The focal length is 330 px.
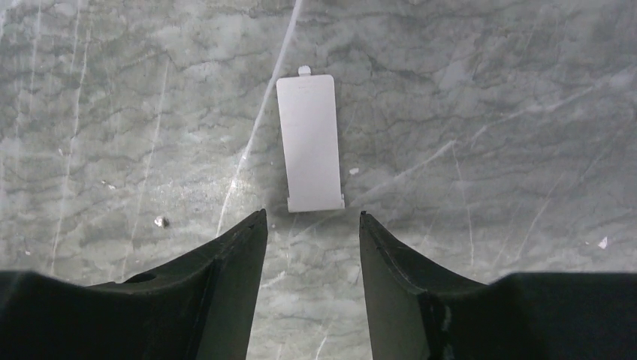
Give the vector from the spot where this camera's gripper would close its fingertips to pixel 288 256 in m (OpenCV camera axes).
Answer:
(-0.013, 0.022, 0.019)

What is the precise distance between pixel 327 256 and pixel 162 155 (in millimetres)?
93

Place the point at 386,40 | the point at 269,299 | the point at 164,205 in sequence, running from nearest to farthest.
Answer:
the point at 386,40
the point at 164,205
the point at 269,299

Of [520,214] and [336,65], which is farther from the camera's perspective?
[520,214]

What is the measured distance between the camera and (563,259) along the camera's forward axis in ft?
0.552

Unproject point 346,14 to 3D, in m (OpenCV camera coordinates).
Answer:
(0.009, -0.065, 0.128)

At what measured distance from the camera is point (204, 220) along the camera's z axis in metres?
0.161

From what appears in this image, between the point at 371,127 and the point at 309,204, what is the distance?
4.6 cm

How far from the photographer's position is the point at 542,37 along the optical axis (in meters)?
0.130

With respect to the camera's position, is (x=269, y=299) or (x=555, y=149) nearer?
(x=555, y=149)

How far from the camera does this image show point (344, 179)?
0.152m

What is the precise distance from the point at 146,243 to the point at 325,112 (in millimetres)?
113

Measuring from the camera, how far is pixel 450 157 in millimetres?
149

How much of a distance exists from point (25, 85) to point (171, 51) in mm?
66

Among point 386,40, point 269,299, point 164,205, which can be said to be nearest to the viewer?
point 386,40

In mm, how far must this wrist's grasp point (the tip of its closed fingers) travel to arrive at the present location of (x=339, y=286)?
48

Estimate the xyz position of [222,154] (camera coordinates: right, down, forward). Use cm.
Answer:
(-4.6, -1.1, 14.8)

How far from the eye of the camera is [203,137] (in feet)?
0.478

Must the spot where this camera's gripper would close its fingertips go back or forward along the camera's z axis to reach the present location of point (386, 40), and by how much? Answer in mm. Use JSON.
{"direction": "back", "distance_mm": 18}

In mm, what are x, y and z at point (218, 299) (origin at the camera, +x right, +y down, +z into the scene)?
(-27, 30, 81)

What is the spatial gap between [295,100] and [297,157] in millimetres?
25

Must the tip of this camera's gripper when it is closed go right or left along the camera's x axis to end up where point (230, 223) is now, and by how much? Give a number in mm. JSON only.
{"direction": "left", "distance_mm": 41}

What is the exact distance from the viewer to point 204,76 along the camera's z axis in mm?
136

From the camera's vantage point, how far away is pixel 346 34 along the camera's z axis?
0.130 meters

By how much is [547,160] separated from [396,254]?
0.104 meters

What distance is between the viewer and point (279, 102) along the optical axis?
0.449ft

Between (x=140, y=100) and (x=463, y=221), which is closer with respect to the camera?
(x=140, y=100)
